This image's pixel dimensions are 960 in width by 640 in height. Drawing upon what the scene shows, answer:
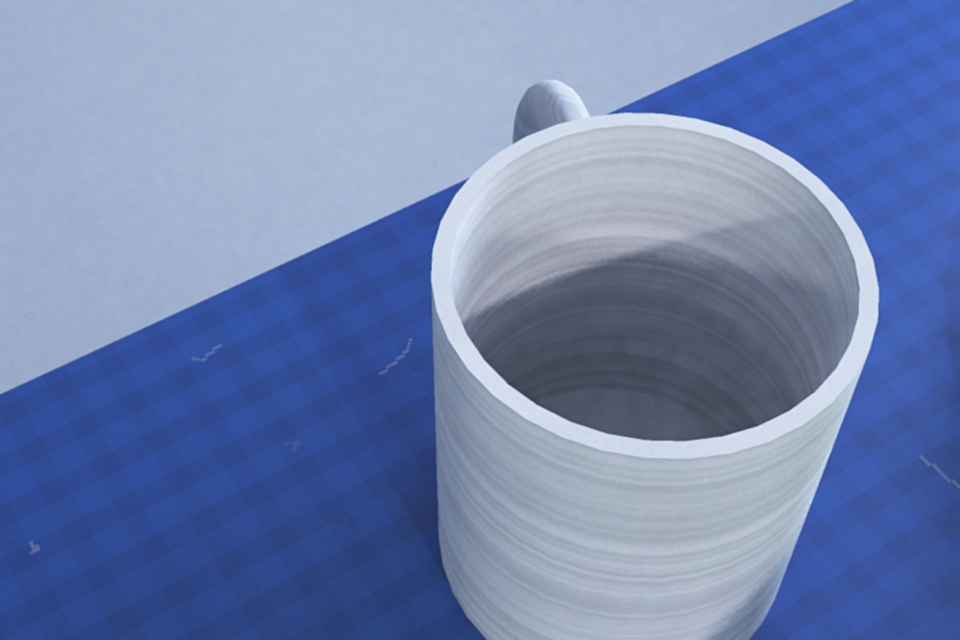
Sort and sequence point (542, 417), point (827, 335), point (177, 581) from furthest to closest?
1. point (177, 581)
2. point (827, 335)
3. point (542, 417)

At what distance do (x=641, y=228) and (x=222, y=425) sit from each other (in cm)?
10.6

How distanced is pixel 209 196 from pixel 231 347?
1105 mm

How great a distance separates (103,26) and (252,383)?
133.0 centimetres

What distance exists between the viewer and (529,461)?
0.22 metres

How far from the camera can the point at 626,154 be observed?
0.846ft

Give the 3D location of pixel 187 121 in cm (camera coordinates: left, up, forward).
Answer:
(30.2, 20.5, 146.8)

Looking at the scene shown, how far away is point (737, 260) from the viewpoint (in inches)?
10.63

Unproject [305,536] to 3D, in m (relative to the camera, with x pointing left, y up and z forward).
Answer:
(0.037, -0.045, 0.298)

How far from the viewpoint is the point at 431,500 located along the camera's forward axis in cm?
30.4

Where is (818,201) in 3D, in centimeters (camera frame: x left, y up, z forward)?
(-5.8, 2.0, 24.2)

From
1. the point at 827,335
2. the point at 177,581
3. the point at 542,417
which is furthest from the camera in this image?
the point at 177,581

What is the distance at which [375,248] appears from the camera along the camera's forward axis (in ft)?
1.14

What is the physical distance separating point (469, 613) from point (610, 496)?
2.97 inches

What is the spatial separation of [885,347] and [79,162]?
122.0 cm

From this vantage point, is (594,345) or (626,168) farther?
(594,345)

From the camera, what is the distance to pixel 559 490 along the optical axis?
0.22m

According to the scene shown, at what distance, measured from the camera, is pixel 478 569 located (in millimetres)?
266

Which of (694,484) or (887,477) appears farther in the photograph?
(887,477)

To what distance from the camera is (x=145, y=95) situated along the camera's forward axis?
149.1 cm

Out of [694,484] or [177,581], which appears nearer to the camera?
[694,484]

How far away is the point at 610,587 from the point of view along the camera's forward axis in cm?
24.3

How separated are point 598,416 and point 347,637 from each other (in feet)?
0.24
